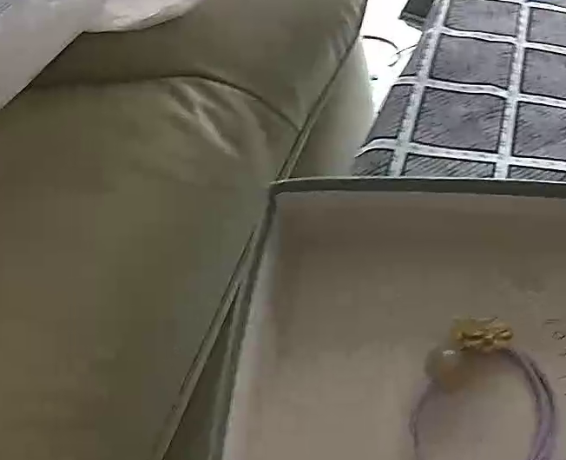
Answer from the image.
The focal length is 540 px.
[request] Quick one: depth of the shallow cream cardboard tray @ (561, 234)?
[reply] 16.6 centimetres
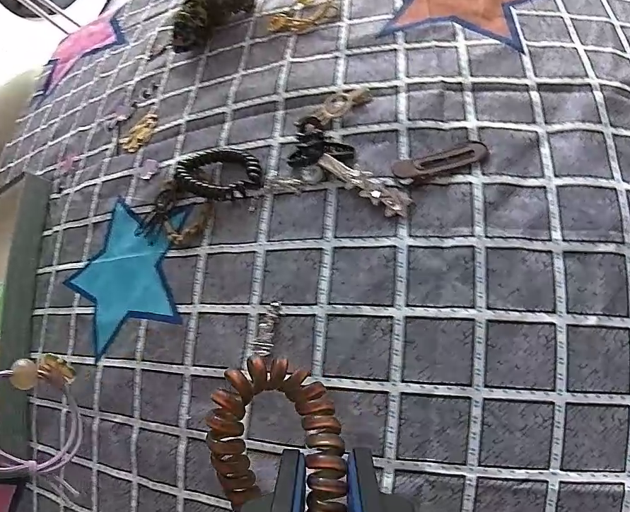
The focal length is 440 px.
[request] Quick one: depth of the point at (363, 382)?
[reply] 21.8 centimetres
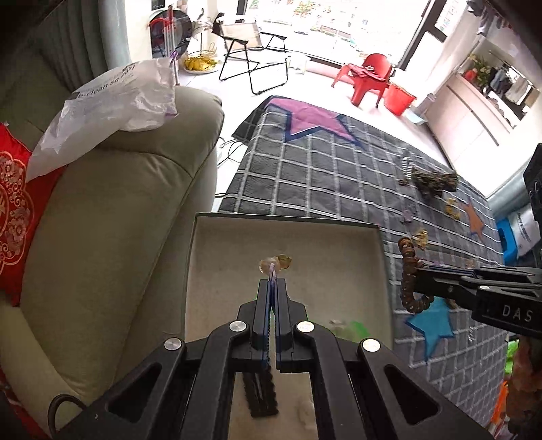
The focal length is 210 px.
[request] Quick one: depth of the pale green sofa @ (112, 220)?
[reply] 29.8 centimetres
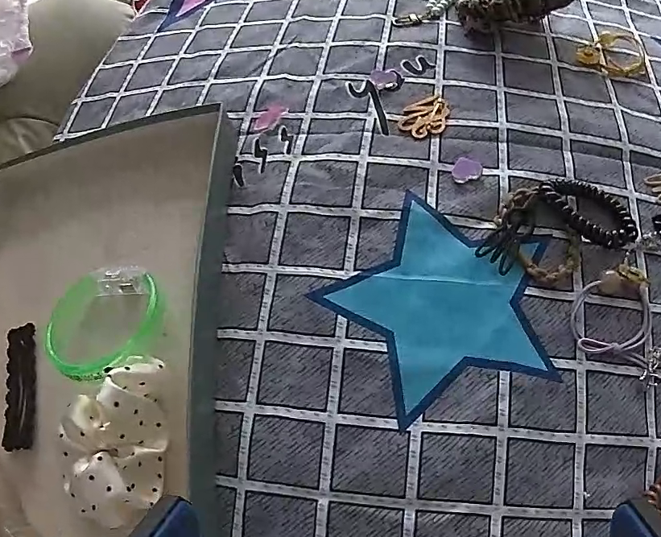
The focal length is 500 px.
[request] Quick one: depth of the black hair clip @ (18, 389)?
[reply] 26.9 centimetres
